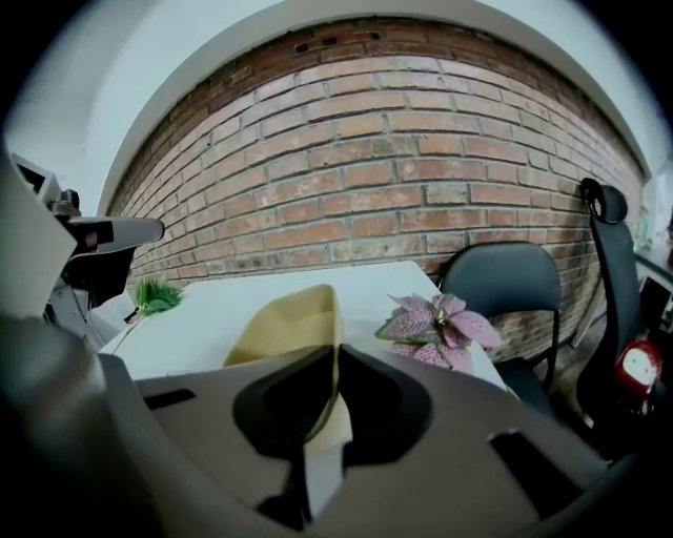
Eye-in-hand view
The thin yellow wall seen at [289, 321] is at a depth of 19.0 cm.
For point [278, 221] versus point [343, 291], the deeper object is point [278, 221].
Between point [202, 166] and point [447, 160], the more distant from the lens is point [202, 166].
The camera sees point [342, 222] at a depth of 36.8 cm.
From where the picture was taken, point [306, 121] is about 28.6 cm away.
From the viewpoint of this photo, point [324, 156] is 31.5 cm away.
